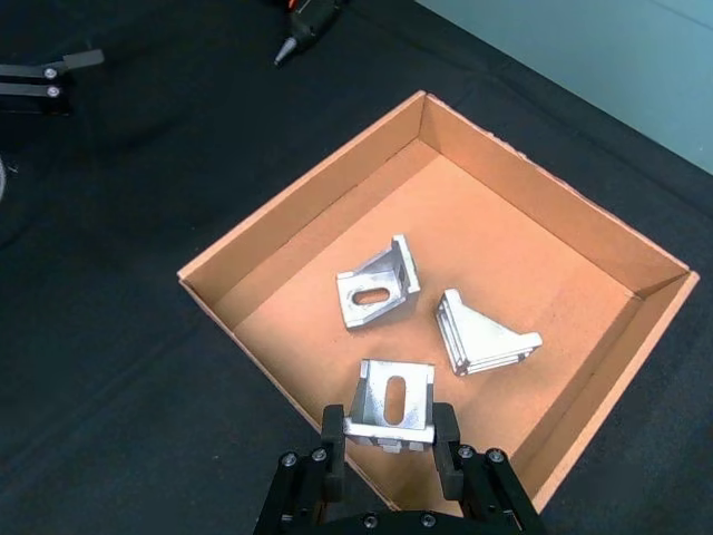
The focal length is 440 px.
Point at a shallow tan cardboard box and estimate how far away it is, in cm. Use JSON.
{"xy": [498, 231], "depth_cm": 29.0}
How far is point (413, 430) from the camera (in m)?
0.15
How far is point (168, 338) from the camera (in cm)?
25.3
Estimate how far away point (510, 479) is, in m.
0.13
